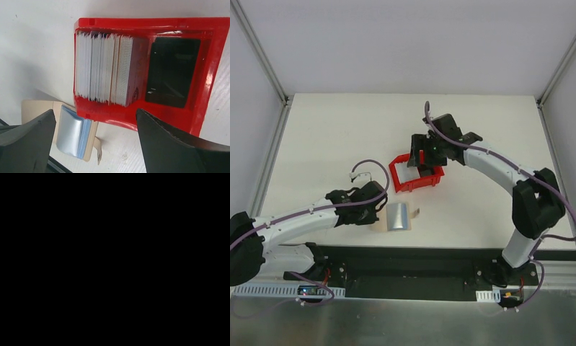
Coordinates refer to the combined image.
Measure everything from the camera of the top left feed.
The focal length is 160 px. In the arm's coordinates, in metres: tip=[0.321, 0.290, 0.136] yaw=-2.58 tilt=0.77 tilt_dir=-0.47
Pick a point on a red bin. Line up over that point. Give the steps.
Red bin: pixel (210, 69)
Where the gripper would land: (119, 94)
Gap right in the image ~ 0.089 m
Gap up in the image ~ 0.035 m
Image right, in the arm's axes = (cos(yaw), sin(yaw)) = (cos(-2.58), sin(-2.58)) = (-0.846, -0.533)
Image up, in the arm's axes = (-sin(yaw), cos(yaw)) = (0.533, -0.846)
Move = gap right * image right + gap up * image up = 0.089 * (-0.846, -0.533) + 0.035 * (0.533, -0.846) = (-0.057, -0.077) m
Target = tip + move = (0.321, 0.290) + (-0.057, -0.077) = (0.264, 0.213) m
Length of the move = sqrt((-0.057)**2 + (-0.077)**2) = 0.096 m
Lined up to begin with (within 0.02 m)? 0.096 >= 0.02, so no
